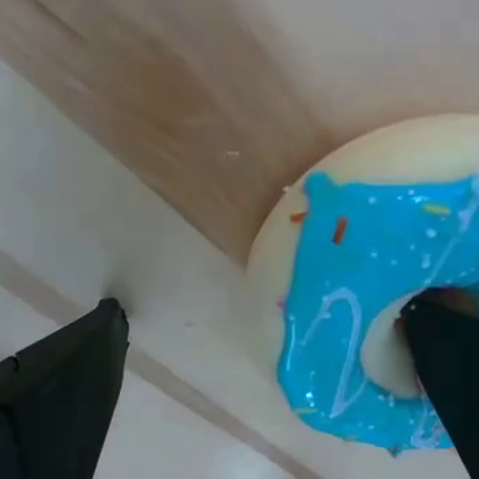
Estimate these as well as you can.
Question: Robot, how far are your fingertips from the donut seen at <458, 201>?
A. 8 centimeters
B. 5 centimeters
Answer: B

